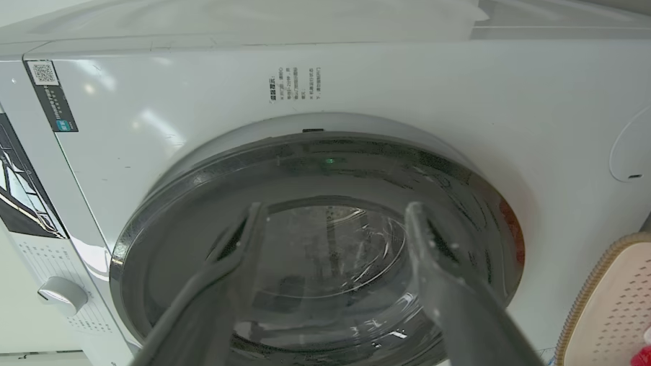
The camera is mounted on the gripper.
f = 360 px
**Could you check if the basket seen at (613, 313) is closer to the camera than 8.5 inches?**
No.

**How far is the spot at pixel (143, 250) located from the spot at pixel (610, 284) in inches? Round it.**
22 inches.

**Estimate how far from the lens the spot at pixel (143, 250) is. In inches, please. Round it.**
14 inches.

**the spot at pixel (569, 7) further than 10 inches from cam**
Yes.

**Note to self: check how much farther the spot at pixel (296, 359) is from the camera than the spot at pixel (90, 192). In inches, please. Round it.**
7 inches.

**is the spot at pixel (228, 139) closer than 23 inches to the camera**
Yes.

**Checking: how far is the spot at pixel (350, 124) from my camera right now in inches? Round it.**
13 inches.

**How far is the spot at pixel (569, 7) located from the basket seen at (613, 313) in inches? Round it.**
19 inches.

